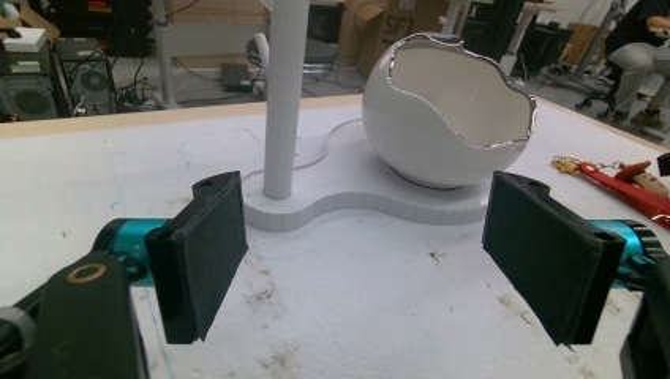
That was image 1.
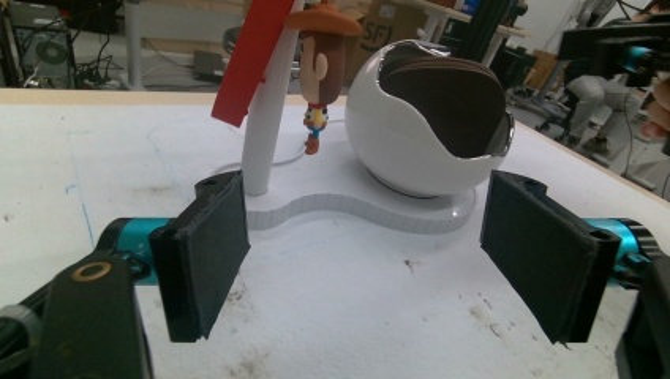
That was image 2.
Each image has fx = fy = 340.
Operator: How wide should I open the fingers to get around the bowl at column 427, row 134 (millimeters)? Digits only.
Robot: 127
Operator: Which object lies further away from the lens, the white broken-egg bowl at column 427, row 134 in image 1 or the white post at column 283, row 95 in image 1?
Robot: white broken-egg bowl
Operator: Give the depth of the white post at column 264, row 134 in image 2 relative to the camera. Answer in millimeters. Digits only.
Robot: 206
